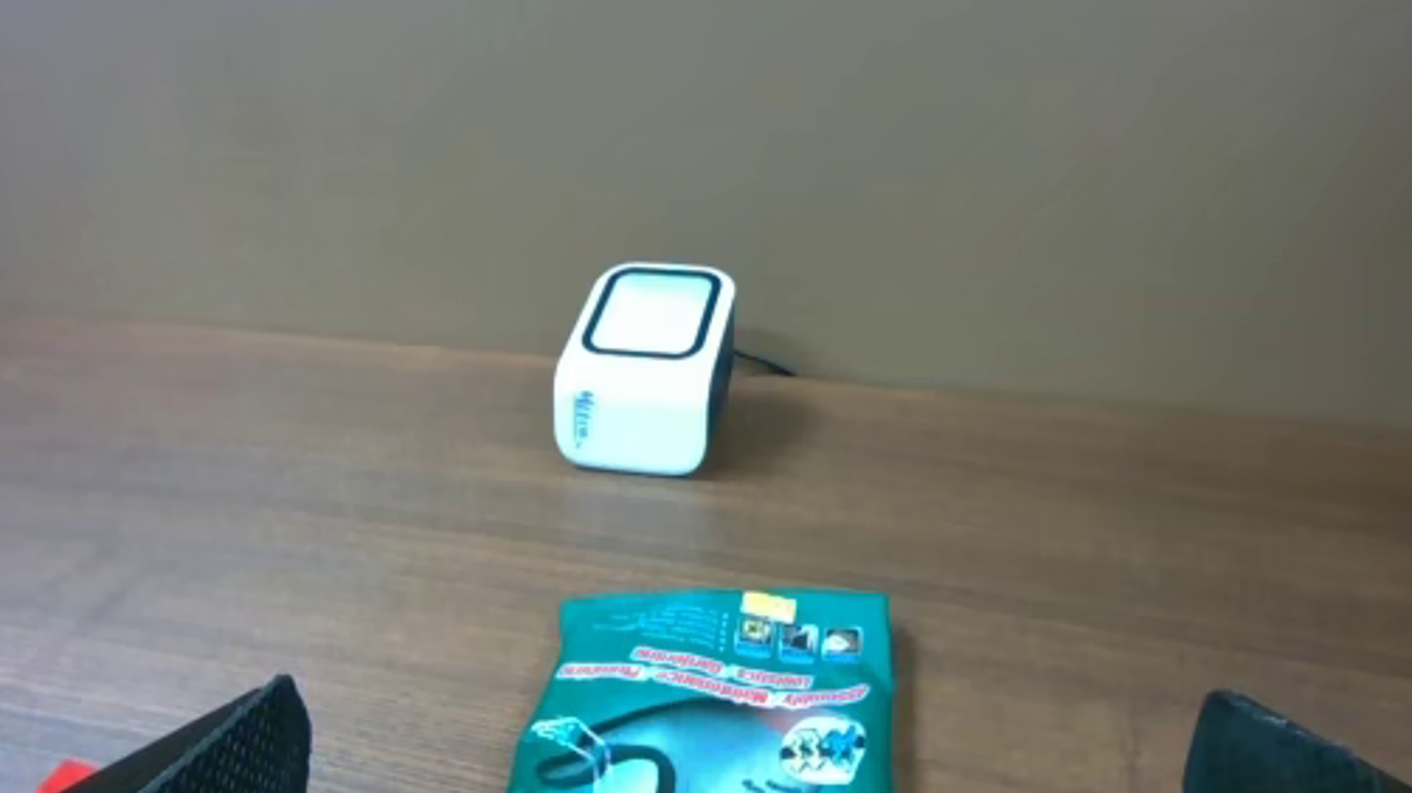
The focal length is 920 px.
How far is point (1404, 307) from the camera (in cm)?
54.5
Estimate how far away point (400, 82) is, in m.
0.615
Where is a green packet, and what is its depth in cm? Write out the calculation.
Location: (704, 783)
Endpoints: (518, 749), (890, 749)
Span in the image = 890 − 518 = 372 px
Real span ≈ 12.7 cm
Distance from the camera = focal length × real span / span in the image = 920 × 12.7 / 372 = 31.4 cm
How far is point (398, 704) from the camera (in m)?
0.356
